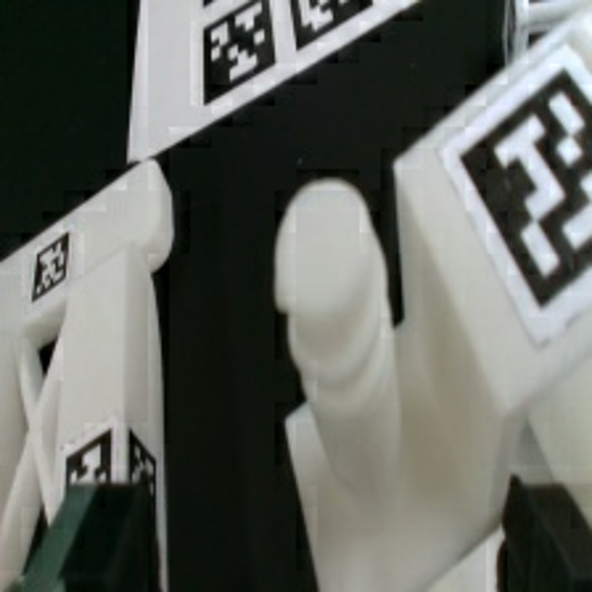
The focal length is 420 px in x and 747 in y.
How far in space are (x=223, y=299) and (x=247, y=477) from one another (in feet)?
0.183

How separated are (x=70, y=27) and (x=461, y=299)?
14.88 inches

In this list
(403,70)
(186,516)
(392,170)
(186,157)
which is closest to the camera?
(186,516)

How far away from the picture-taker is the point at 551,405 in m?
0.145

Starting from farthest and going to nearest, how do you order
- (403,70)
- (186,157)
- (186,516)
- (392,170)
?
(186,157)
(403,70)
(392,170)
(186,516)

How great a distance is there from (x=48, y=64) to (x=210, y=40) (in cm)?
15.1

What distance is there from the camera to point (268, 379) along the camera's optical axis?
18.5cm

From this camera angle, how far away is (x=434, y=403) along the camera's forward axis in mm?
85

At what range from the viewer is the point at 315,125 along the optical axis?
22.9 cm

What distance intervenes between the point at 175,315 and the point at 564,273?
0.182 meters

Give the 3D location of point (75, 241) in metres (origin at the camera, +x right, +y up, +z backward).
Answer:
(-0.117, 0.014, -0.218)

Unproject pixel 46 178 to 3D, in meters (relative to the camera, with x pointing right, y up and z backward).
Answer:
(-0.172, 0.043, -0.284)

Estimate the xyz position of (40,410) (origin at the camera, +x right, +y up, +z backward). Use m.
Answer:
(-0.116, -0.030, -0.187)

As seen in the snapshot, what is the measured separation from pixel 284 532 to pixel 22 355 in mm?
140

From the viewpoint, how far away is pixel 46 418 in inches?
7.35

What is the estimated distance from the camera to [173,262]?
22.4 centimetres

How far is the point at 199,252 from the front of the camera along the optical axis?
22.2cm

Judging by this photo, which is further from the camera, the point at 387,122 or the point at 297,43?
the point at 297,43

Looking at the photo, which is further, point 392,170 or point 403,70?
point 403,70

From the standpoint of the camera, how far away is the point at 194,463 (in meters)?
0.181

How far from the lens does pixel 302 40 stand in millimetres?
255

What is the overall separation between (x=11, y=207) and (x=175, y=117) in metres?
0.122

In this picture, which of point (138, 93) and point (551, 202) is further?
point (138, 93)
